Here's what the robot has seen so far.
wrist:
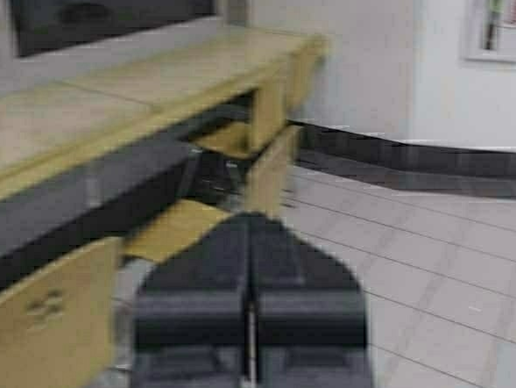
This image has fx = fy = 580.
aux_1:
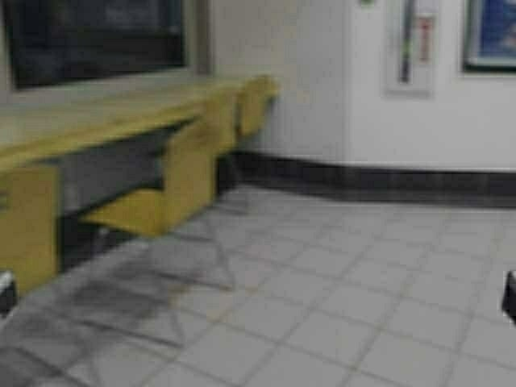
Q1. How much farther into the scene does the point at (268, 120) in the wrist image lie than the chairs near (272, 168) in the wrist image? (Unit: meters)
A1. 0.9

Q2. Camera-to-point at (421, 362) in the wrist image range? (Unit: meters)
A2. 1.9

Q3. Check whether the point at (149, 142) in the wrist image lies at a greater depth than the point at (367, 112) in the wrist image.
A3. no

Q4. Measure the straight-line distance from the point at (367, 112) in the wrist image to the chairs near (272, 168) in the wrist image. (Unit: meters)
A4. 1.8

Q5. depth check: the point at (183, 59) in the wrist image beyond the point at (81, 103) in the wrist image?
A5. yes

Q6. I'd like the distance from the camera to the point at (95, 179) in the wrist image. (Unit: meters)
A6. 2.4

